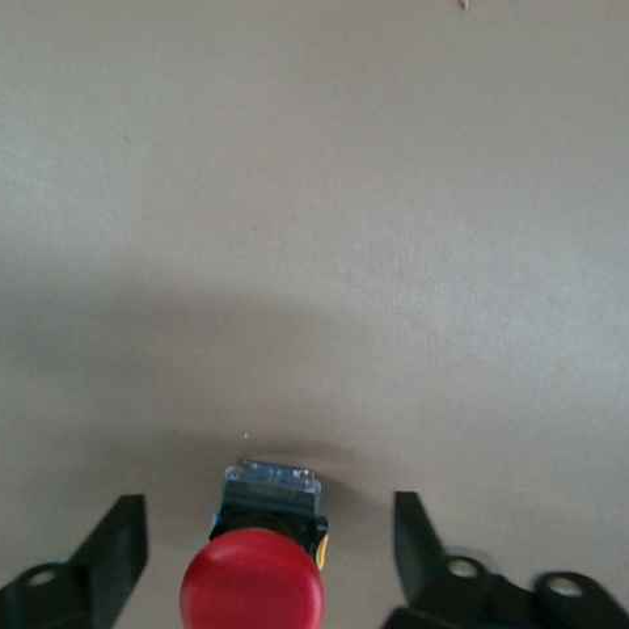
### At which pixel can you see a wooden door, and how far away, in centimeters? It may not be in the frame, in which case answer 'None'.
None

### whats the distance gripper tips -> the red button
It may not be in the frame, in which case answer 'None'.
3.3 centimeters

